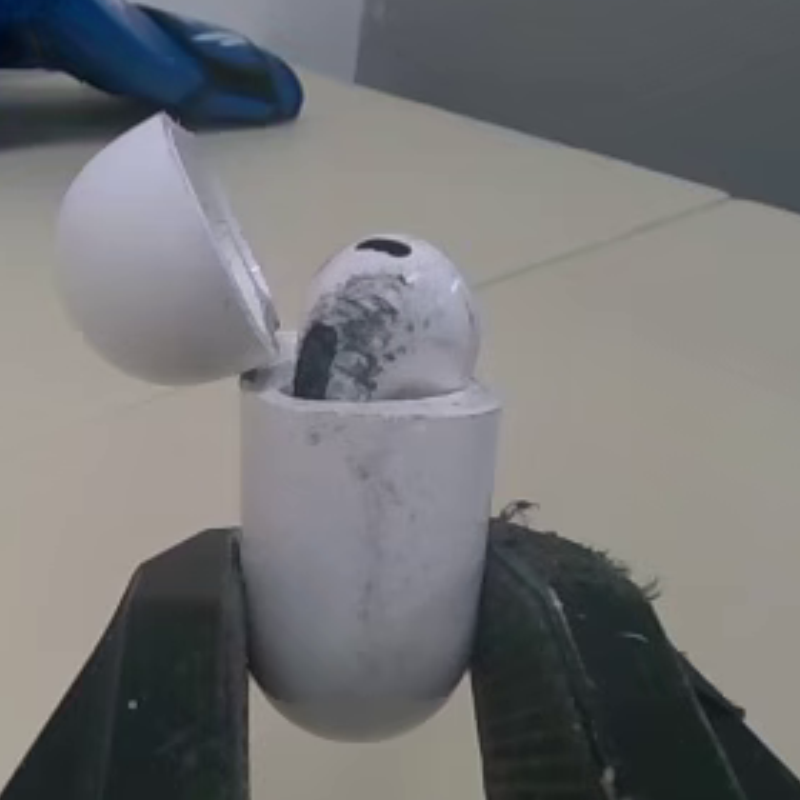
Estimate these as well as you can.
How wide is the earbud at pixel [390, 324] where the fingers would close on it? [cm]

1.3

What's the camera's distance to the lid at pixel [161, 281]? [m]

0.081

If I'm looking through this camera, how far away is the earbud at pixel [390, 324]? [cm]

8.1

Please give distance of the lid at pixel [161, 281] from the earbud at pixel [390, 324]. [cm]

1.7

